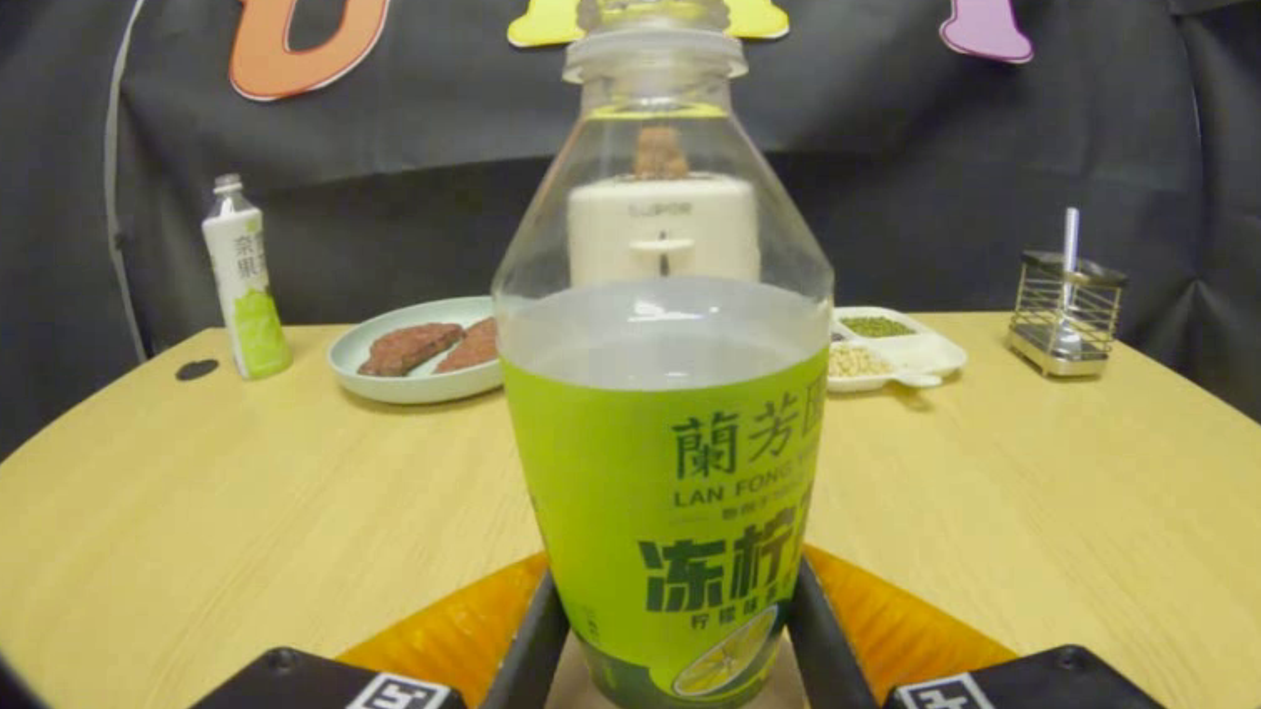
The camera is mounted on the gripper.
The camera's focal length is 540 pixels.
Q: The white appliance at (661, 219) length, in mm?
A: 29 millimeters
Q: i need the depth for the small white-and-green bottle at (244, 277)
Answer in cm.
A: 34.9 centimeters
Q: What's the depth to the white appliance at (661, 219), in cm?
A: 7.8 centimeters
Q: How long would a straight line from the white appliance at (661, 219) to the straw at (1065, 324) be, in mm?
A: 430 millimeters
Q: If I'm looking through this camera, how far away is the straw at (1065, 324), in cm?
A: 36.5 centimeters
